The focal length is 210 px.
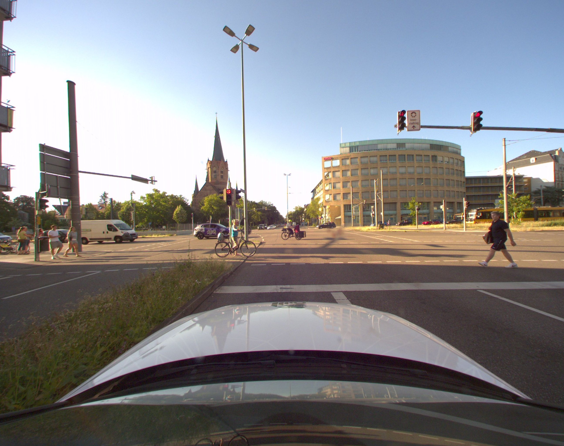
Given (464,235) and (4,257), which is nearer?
(4,257)

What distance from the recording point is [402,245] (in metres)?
12.2

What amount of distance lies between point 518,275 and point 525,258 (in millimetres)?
3713

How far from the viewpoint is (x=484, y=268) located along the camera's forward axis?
20.8 ft

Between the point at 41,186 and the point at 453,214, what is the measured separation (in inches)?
3483

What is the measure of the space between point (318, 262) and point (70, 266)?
10.7 metres

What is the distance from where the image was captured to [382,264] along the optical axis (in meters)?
7.06

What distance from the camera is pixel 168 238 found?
25.3 meters

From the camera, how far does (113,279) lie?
6.30m

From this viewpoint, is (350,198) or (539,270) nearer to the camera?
(539,270)

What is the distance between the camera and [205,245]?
15.8 metres

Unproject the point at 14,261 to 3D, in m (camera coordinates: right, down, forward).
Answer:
(-13.83, 1.97, 10.74)

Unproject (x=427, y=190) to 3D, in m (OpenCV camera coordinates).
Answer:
(42.61, -9.19, 63.52)

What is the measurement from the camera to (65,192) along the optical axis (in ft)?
47.4

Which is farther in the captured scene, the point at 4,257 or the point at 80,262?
the point at 4,257

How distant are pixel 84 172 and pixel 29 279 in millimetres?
11675

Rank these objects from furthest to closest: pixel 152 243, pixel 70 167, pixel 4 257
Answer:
pixel 152 243
pixel 70 167
pixel 4 257

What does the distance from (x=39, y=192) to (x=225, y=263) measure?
1196 cm

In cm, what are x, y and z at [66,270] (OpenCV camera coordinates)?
(-858, 188, 826)

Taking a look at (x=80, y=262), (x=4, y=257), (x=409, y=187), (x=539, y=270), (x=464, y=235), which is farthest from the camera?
(x=409, y=187)

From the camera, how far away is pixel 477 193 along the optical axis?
75408 millimetres

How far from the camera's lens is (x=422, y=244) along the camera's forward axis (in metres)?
12.1

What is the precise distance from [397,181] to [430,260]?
62.9 m
